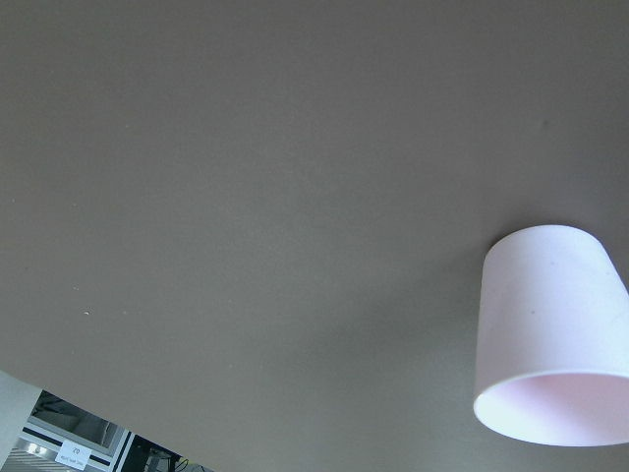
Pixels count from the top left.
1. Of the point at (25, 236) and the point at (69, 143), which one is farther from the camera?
The point at (25, 236)
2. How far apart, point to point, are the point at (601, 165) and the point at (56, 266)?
341 mm
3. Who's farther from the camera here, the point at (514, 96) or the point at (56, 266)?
The point at (56, 266)
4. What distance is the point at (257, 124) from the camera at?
207 mm
